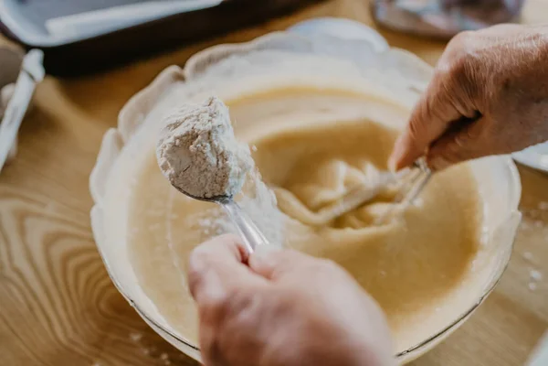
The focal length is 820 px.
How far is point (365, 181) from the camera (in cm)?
55.5
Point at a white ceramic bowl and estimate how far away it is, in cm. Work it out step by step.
Location: (288, 69)
Opposite edges: (101, 146), (507, 157)
Apparent size = √((507 - 101)² + (157 - 146)²) = 406 px
Physical size ≈ 29.8 cm
Distance from the camera = focal length · physical size / apparent size = 820 · 29.8 / 406 = 60.2 cm
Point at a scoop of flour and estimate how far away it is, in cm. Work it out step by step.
Location: (203, 151)
Opposite edges: (178, 109), (229, 196)
Apparent size = √((229 - 178)² + (196 - 109)²) = 101 px
Physical size ≈ 5.3 cm
Distance from the camera = focal length · physical size / apparent size = 820 · 5.3 / 101 = 43.0 cm
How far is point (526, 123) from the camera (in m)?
0.466
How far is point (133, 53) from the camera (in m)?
0.659
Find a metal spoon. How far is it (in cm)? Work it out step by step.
Location: (237, 220)
Opposite edges: (173, 186), (266, 244)
Apparent size = √((266 - 173)² + (244 - 186)²) = 110 px
Physical size ≈ 5.7 cm
Distance from the camera = focal length · physical size / apparent size = 820 · 5.7 / 110 = 42.5 cm
